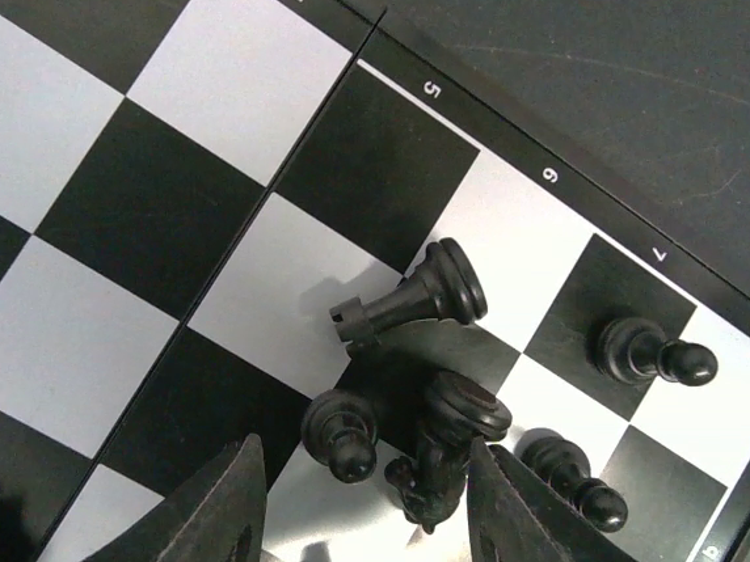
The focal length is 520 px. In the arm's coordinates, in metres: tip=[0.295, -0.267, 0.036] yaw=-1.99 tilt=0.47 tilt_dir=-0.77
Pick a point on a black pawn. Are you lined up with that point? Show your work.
Black pawn: at (338, 423)
Spot straight below the gripper: (368, 470)
Gap right in the picture: about -0.006 m
Gap up in the picture: about 0.008 m
Picture right, in the arm's axes = (cos(yaw), sin(yaw)) = (cos(-1.99), sin(-1.99)) = (-0.407, -0.913)
Picture up, in the arm's axes = (-sin(yaw), cos(yaw)) = (0.913, -0.407)
Move = gap right * picture right + gap up * picture up = -0.006 * (-0.407, -0.913) + 0.008 * (0.913, -0.407) = (0.010, 0.002) m
New position = tip + move = (0.295, -0.267) + (0.010, 0.002) = (0.305, -0.265) m
Distance to move = sqrt(0.010^2 + 0.002^2) = 0.010 m
Lined up (within 0.02 m)? 0.010 < 0.02, so yes
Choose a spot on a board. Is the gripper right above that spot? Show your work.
Board: at (193, 161)
Spot straight below the gripper: (368, 470)
Gap right in the picture: about -0.034 m
Gap up in the picture: about 0.058 m
Picture right, in the arm's axes = (cos(yaw), sin(yaw)) = (cos(-1.99), sin(-1.99)) = (-0.407, -0.913)
Picture up, in the arm's axes = (-sin(yaw), cos(yaw)) = (0.913, -0.407)
Move = gap right * picture right + gap up * picture up = -0.034 * (-0.407, -0.913) + 0.058 * (0.913, -0.407) = (0.067, 0.007) m
New position = tip + move = (0.295, -0.267) + (0.067, 0.007) = (0.362, -0.260) m
Distance to move = sqrt(0.067^2 + 0.007^2) = 0.067 m
Lined up (within 0.02 m)? 0.067 >= 0.02, so no
